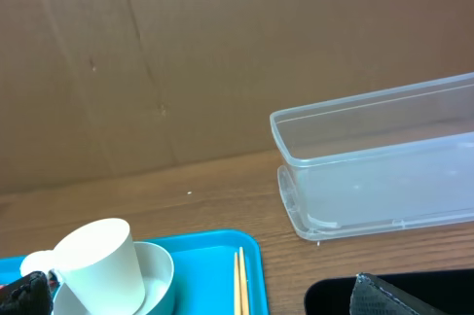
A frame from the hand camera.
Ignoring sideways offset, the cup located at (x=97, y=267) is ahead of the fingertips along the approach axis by 143mm.
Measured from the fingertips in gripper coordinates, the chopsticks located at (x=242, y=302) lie 41mm right, 171mm down and 155mm forward.
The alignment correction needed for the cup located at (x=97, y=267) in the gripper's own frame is 90mm left and 118mm down.
